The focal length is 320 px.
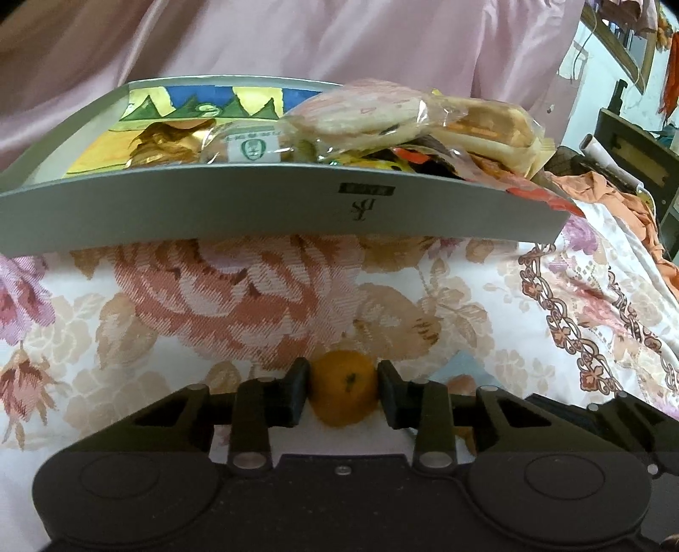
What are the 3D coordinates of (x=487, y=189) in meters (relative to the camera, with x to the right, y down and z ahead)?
(0.070, -0.050, 0.137)

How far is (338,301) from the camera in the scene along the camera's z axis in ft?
0.62

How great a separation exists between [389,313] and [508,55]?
59.8 centimetres

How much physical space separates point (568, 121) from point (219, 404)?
3.540 feet

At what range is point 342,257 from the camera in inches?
7.42

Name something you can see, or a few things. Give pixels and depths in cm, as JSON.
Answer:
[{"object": "small orange", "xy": [344, 393], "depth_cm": 12.8}, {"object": "grey tray", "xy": [297, 208], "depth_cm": 12.2}]

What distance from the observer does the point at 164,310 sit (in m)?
0.15

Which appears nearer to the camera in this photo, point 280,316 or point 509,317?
point 280,316

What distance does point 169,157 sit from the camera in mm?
142

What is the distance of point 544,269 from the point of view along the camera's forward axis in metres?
0.28

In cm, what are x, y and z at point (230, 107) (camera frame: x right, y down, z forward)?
(-11.4, -18.7, 26.7)

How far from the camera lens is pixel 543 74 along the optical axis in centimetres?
43.6

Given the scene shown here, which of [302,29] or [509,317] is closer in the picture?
[509,317]

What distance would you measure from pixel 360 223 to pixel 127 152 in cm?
17.6

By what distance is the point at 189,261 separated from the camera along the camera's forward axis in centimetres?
15.6

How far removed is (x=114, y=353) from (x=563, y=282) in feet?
1.28

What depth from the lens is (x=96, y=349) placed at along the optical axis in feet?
0.44

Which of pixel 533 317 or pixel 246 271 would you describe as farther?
pixel 533 317
